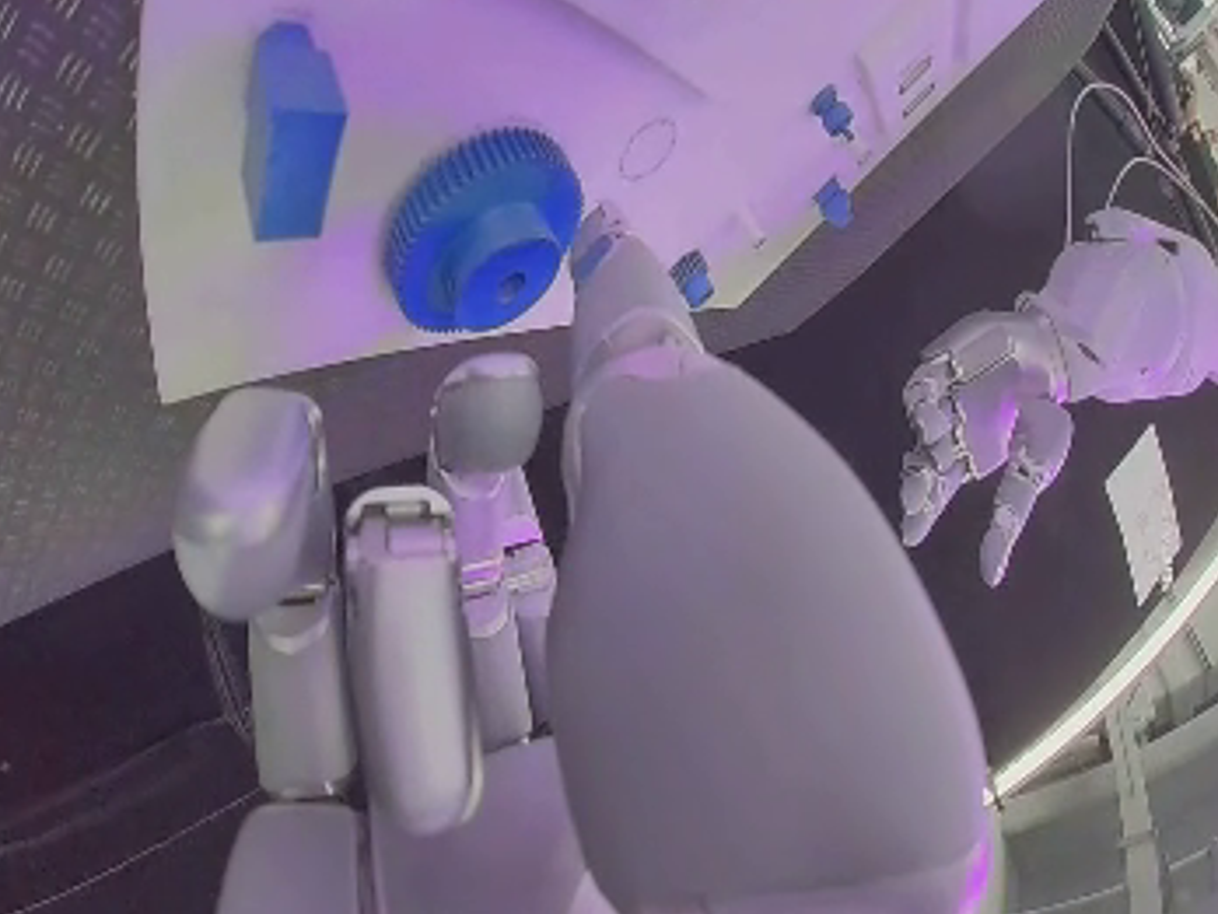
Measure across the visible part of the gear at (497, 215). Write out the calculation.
Physical span: about 5.6 cm
Endpoints: (403, 310), (561, 152)
Span in pixels = sqrt((561 - 403)^2 + (310 - 152)^2) = 223 px
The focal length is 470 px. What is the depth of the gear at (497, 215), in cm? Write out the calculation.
Distance from the camera = focal length * physical span / span in pixels = 470 * 5.6 / 223 = 11.8 cm
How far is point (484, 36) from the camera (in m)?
0.085
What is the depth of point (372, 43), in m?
0.071
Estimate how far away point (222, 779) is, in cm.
44.1
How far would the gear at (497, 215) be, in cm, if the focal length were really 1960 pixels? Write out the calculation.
Distance from the camera = focal length * physical span / span in pixels = 1960 * 5.6 / 223 = 49.2 cm
